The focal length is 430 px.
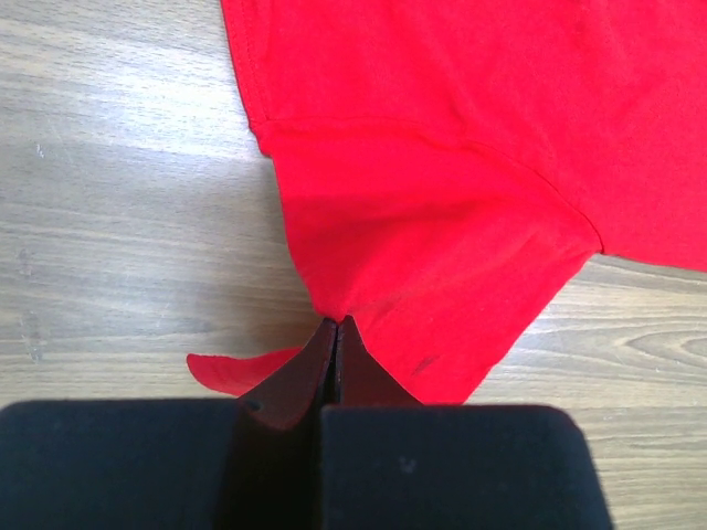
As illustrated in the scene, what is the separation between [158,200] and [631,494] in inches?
14.03

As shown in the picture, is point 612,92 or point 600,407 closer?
point 612,92

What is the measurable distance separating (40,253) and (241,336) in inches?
3.74

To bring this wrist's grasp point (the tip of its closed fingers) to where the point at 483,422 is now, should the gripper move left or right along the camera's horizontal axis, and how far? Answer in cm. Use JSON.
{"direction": "right", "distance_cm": 1.6}

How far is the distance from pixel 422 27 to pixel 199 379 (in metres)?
0.194

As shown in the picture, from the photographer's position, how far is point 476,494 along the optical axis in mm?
29

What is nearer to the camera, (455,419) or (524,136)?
(455,419)

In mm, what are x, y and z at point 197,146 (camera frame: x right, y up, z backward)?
(-71, 55, -192)

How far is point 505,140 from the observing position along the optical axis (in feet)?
0.707

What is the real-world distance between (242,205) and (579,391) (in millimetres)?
230

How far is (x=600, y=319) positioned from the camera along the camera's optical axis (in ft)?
0.852

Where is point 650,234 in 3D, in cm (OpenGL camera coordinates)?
(17.1, 2.1, -24.9)

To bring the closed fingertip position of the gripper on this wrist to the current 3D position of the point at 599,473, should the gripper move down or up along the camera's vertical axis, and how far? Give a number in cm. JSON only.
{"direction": "down", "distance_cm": 11.9}

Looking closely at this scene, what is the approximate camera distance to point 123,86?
18.1 centimetres

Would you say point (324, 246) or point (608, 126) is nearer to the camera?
point (324, 246)

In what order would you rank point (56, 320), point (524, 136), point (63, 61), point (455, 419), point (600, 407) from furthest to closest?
point (600, 407) > point (524, 136) > point (56, 320) > point (63, 61) > point (455, 419)

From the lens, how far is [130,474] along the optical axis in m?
0.030

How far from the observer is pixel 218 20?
183 millimetres

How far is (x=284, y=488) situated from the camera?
0.181 ft

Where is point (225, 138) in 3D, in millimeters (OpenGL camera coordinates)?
(-59, 59, -194)

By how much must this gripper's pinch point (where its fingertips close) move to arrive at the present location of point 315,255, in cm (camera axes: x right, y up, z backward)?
(-1.3, 2.6, -5.5)

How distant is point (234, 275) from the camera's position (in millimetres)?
208

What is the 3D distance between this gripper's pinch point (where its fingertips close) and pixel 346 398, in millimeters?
71

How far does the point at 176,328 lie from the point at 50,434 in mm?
188

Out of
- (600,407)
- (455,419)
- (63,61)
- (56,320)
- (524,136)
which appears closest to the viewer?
(455,419)

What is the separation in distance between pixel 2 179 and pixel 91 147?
3.8 cm

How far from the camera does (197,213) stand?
19.8 centimetres
